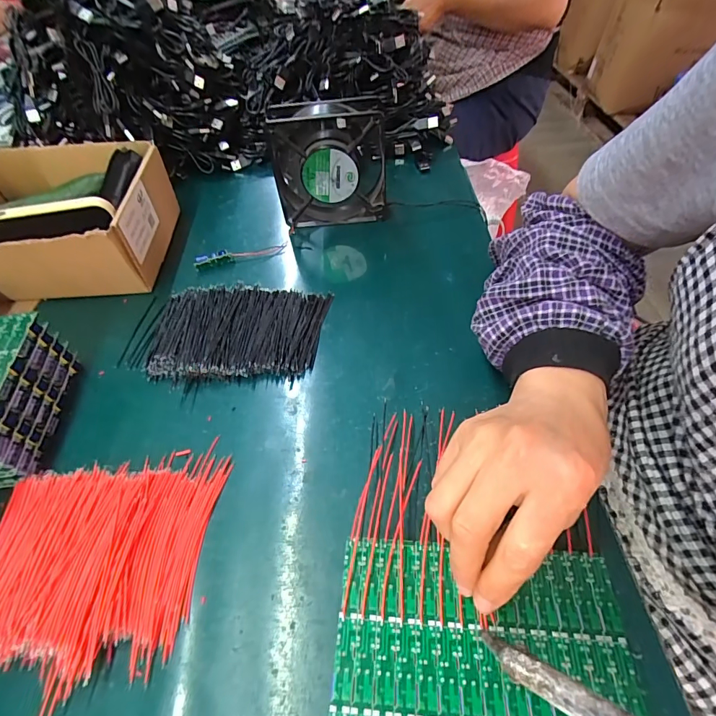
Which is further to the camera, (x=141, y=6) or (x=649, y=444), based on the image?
(x=141, y=6)

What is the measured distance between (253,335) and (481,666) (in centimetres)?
28.7

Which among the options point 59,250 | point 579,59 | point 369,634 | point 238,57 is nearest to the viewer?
point 369,634

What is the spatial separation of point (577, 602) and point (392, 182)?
48.5cm

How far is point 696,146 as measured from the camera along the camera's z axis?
0.231 metres

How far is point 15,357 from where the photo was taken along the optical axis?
306mm

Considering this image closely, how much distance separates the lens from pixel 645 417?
12.37 inches

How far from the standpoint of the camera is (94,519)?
10.43 inches

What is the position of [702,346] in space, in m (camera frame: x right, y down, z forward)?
(0.183, -0.006, 0.216)

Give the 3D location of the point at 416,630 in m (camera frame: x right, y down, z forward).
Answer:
(0.032, 0.149, 0.223)

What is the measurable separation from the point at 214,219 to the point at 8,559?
39.2 cm

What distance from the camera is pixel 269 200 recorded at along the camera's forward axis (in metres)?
0.521

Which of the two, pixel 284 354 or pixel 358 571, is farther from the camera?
pixel 284 354

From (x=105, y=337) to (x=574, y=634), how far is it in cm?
44.3

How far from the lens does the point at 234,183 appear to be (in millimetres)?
556

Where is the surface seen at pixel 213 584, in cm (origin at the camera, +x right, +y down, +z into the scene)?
(-9.2, 14.3, 25.7)

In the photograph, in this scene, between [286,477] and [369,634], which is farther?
[286,477]

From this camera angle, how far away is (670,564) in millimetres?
273

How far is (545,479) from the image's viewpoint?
19.3cm

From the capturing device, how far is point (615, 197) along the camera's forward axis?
11.18 inches

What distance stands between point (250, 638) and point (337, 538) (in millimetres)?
73

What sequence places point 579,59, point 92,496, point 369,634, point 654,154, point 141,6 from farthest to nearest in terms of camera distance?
point 579,59 → point 141,6 → point 92,496 → point 654,154 → point 369,634

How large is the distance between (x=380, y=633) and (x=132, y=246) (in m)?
0.392
